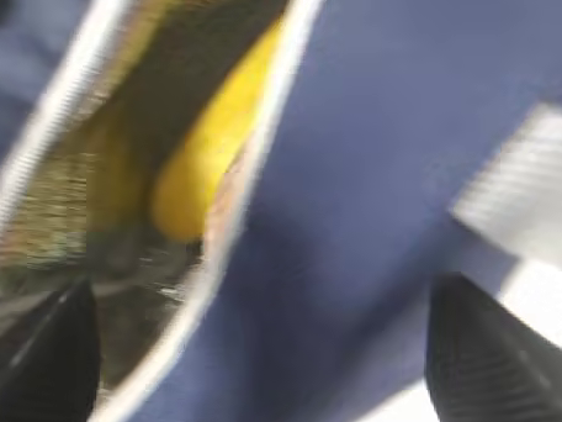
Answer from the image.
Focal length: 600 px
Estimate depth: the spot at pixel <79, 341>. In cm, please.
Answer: The spot at pixel <79, 341> sits about 10.8 cm away.
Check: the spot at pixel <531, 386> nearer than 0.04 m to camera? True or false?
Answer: false
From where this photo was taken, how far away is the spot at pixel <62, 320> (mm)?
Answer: It's about 100 mm away.
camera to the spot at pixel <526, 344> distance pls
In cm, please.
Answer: Roughly 9.2 cm.
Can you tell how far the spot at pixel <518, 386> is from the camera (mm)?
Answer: Somewhere near 85 mm.
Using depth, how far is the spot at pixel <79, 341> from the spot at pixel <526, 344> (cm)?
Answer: My estimate is 7.4 cm.
